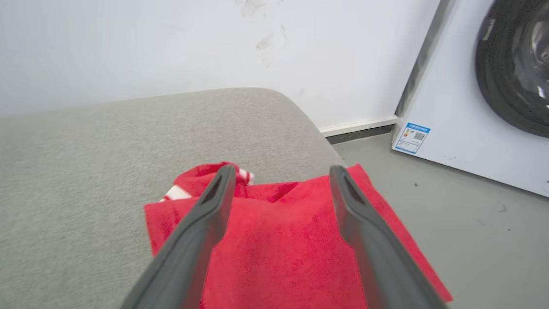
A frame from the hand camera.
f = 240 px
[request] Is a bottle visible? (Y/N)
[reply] N
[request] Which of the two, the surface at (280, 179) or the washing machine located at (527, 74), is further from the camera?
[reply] the washing machine located at (527, 74)
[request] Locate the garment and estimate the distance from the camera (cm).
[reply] (284, 258), 15.9 centimetres
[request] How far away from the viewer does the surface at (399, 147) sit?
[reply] 86.8 centimetres
